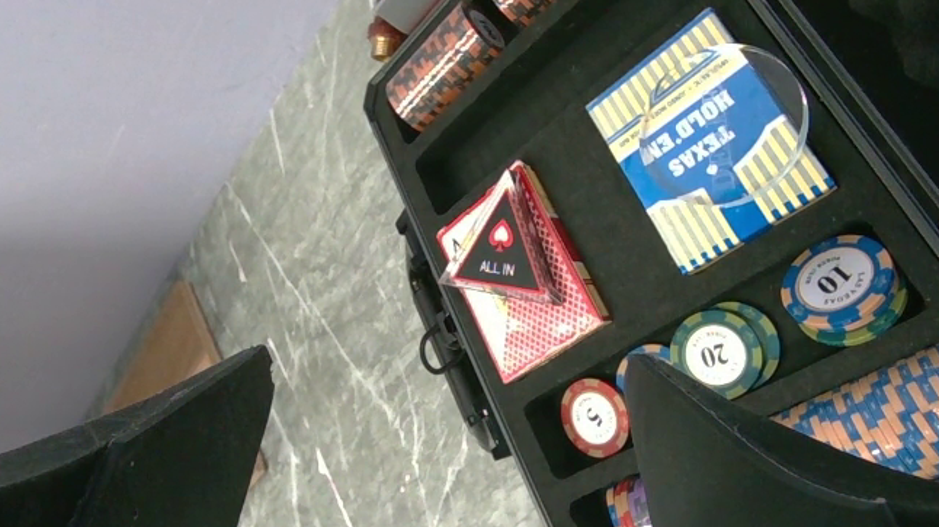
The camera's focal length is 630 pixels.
what depth is the red poker chip located at (592, 404) at
Answer:
~31.4 cm
left or right for the red poker chip located at (592, 404)
Answer:
right
